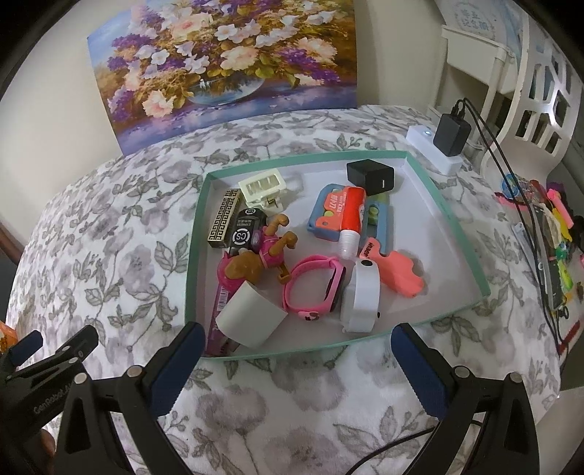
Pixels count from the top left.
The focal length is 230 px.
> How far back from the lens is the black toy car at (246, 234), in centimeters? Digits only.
21.3
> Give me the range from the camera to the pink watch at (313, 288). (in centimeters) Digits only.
21.1
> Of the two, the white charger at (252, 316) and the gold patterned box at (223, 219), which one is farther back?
gold patterned box
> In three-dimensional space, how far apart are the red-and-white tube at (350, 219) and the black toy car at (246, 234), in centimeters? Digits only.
9.9
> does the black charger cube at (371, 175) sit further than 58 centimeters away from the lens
Nope
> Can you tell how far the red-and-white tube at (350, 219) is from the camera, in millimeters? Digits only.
201
